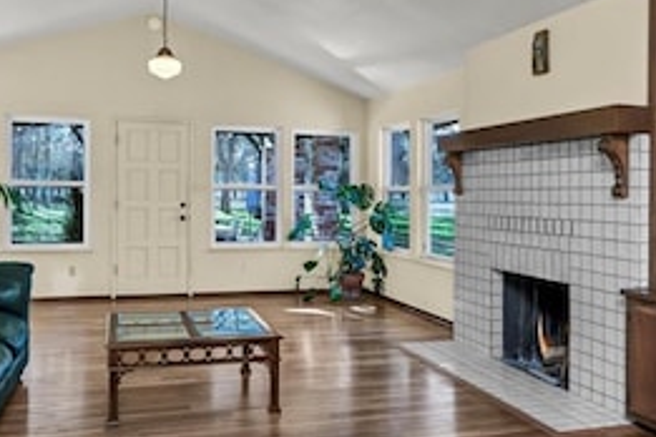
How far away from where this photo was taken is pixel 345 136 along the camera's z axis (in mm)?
8519

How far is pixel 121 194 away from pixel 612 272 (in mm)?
5500

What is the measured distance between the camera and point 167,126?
7880mm

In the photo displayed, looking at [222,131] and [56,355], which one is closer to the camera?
[56,355]

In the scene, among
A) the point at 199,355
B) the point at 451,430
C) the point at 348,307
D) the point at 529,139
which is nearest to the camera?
the point at 451,430

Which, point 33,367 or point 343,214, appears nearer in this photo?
point 33,367

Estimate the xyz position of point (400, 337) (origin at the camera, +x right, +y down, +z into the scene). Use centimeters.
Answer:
(61, 100, 595)

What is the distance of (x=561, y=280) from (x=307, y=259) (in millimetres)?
4345

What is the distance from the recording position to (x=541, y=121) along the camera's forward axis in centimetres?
435

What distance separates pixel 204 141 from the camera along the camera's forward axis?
8071mm

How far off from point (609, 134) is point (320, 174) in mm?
4911

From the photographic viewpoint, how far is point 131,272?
25.8ft

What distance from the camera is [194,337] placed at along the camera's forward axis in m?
3.84

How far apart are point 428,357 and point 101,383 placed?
230 cm

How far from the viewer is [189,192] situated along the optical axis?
8020 mm

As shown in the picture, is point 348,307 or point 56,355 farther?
point 348,307

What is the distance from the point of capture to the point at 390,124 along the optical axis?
7.80 m

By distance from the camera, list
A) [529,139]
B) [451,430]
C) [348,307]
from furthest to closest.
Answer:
[348,307] → [529,139] → [451,430]

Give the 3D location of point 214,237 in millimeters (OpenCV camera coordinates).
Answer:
(-1335, 209, 8152)

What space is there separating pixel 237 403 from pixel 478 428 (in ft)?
4.55

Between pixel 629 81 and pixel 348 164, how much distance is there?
16.0 ft

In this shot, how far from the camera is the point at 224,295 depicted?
8.17 metres

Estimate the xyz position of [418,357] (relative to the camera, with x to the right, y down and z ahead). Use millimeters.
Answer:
(668, 1028, 5214)
